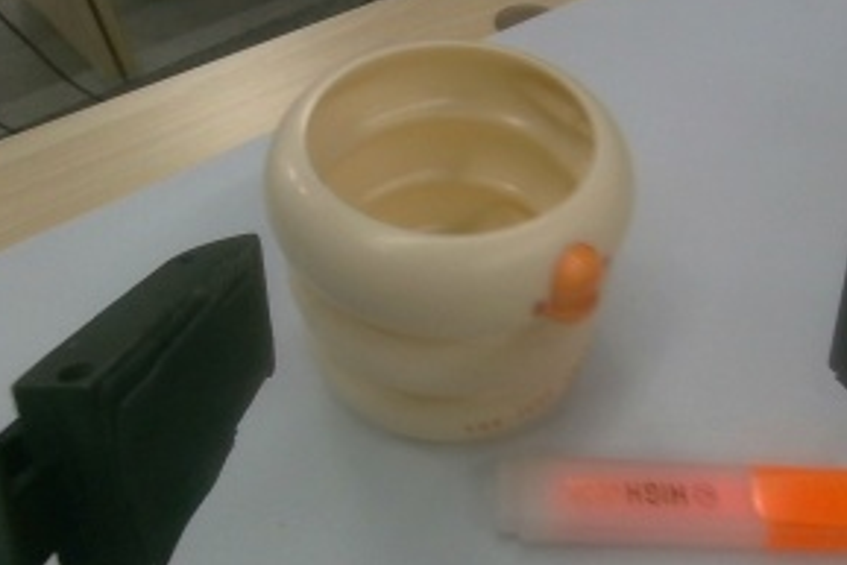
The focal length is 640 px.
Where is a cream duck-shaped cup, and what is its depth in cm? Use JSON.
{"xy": [449, 168], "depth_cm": 22.2}
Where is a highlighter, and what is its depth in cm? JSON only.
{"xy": [572, 502], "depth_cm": 19.1}
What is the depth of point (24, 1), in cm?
152.8
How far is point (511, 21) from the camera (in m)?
0.431
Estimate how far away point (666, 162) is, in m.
0.314
